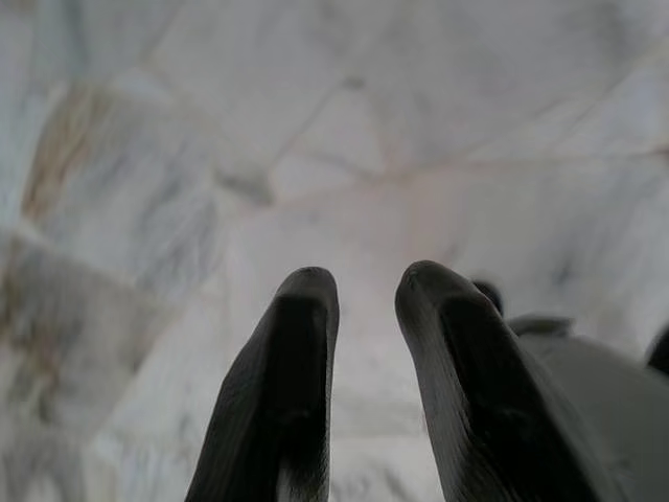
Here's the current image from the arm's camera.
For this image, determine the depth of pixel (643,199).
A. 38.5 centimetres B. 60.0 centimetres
B

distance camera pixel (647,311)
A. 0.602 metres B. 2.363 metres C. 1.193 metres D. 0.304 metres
A

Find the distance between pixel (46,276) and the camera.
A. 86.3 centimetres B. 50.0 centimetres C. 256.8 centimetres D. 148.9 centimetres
A

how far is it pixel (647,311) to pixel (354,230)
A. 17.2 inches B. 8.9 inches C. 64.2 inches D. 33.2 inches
A

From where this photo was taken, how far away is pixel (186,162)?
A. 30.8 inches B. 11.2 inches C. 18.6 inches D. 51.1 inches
A

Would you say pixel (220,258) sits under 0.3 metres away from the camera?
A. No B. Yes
A

